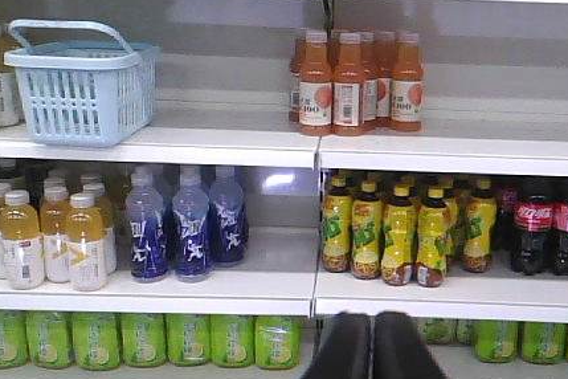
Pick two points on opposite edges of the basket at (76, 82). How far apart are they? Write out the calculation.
Actual span ≈ 24.5 cm
Opposite edges: (17, 79), (153, 87)
Apparent span = √((153 - 17)² + (87 - 79)²) = 136 px
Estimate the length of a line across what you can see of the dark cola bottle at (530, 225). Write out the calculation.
Actual span ≈ 7.2 cm
Opposite edges: (514, 224), (550, 228)
Apparent span = √((550 - 514)² + (228 - 224)²) = 36 px
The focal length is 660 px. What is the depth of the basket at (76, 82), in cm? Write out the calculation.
Depth = focal length × actual span / apparent span = 660 × 24.5 / 136 = 118.9 cm
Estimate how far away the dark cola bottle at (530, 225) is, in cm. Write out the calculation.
Depth = focal length × actual span / apparent span = 660 × 7.2 / 36 = 132.0 cm
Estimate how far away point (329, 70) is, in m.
1.255
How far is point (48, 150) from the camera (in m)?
1.141
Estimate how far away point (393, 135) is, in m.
1.303
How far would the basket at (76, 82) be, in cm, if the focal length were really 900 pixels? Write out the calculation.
Depth = focal length × actual span / apparent span = 900 × 24.5 / 136 = 162.1 cm
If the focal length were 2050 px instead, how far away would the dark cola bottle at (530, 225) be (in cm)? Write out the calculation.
Depth = focal length × actual span / apparent span = 2050 × 7.2 / 36 = 410.0 cm
